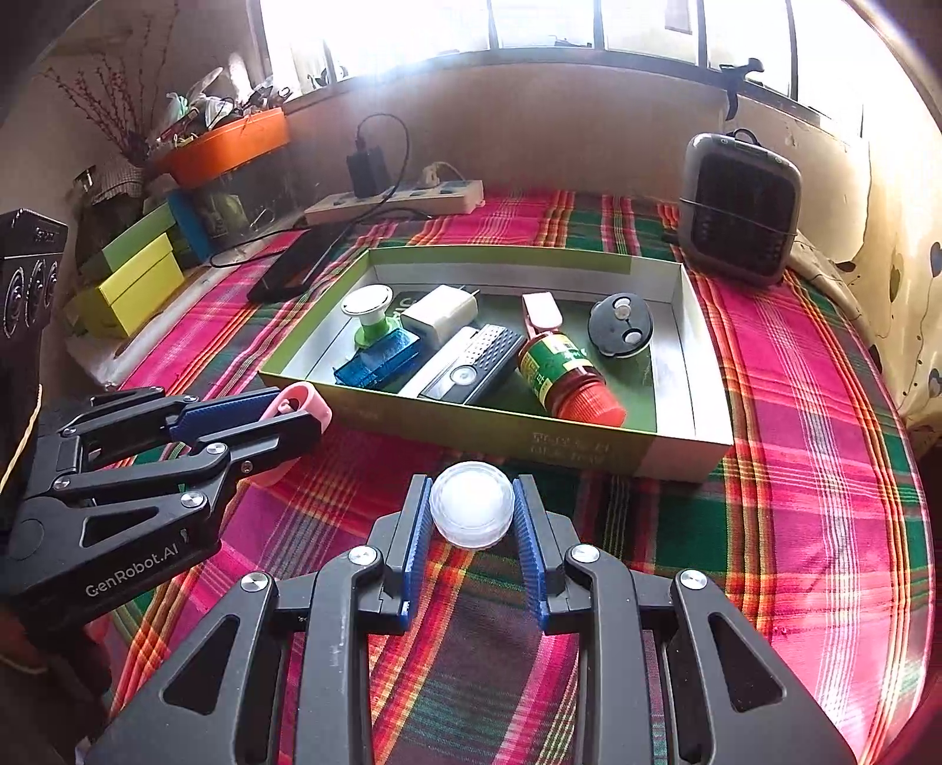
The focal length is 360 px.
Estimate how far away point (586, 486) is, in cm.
15.5
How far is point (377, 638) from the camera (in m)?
0.118
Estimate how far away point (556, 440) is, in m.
0.148
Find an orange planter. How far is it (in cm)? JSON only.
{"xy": [230, 147], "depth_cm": 36.2}
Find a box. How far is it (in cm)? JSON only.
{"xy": [677, 451], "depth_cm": 13.1}
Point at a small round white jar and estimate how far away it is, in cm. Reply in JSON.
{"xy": [471, 511], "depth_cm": 10.5}
